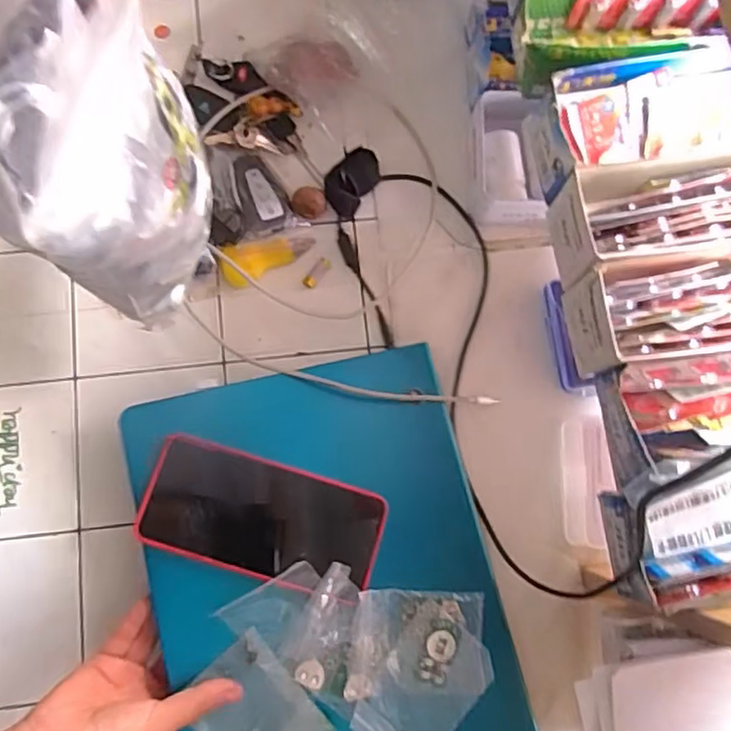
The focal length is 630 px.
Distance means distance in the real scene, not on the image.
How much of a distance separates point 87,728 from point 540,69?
50.3 centimetres

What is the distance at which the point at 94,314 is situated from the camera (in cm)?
52.2

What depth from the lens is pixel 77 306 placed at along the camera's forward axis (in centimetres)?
52.1

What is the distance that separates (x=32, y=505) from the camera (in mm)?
493

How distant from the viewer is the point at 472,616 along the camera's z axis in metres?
0.453

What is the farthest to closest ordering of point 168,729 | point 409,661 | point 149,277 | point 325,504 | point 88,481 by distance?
point 325,504
point 88,481
point 409,661
point 168,729
point 149,277

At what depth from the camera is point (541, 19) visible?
0.455 m

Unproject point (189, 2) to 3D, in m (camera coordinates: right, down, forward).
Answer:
(-0.164, -0.337, 0.589)

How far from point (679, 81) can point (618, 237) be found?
133 millimetres

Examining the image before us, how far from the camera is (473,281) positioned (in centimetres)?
54.0

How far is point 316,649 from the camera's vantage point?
43.0cm

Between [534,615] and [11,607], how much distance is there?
0.400m

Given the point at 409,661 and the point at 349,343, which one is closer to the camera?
the point at 409,661

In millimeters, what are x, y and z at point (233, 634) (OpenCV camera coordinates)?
(-88, 180, 424)

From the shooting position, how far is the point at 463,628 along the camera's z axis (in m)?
0.449

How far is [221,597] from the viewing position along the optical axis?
42.7cm

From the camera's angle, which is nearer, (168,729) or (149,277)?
(149,277)

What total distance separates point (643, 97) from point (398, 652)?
406 millimetres

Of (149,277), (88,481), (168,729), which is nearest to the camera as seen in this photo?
(149,277)

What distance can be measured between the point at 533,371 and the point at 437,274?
0.114 m

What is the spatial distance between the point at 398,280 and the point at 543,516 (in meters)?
0.222

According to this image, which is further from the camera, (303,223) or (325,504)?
(325,504)

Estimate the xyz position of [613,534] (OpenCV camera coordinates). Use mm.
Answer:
(147, 100, 374)
